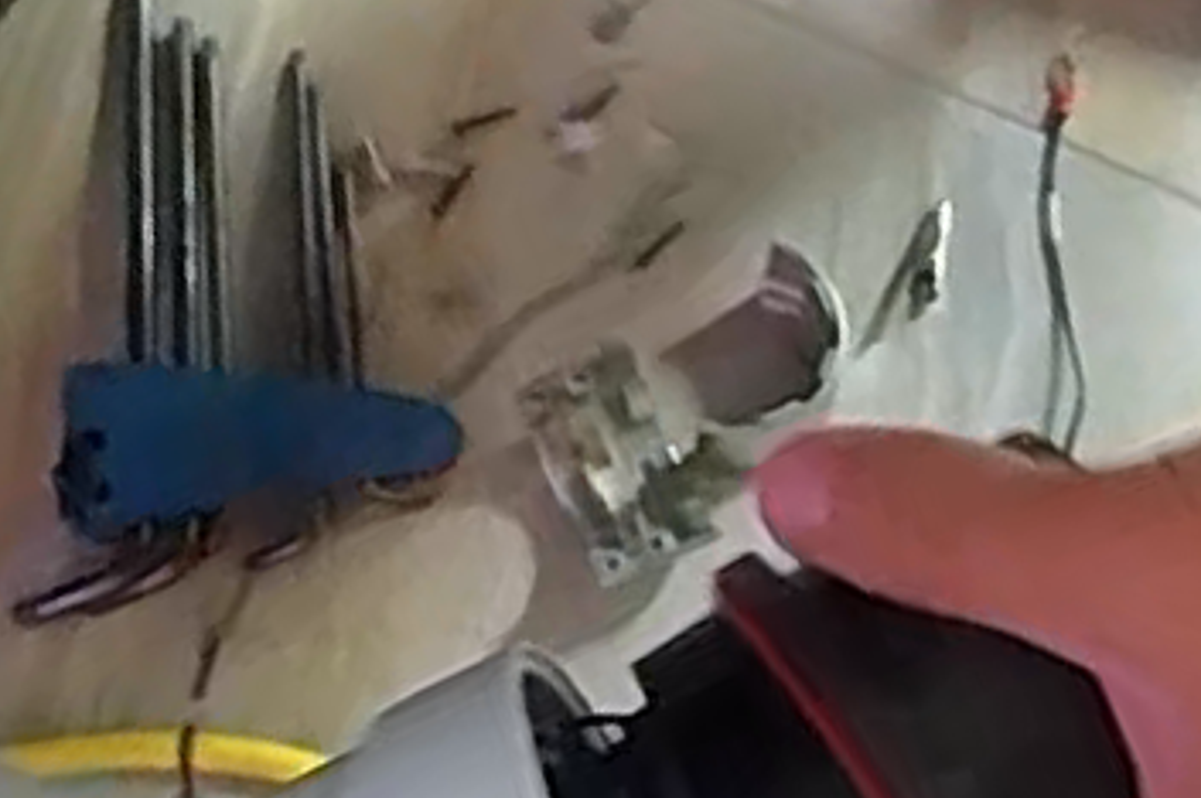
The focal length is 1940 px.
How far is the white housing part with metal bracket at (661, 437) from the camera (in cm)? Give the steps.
Endpoints: (545, 489), (845, 318)
True span ≈ 9.6 cm
Apparent span = sqrt((845 - 545)^2 + (489 - 318)^2) = 345 px
Depth = focal length * true span / apparent span = 1940 * 9.6 / 345 = 54.0 cm
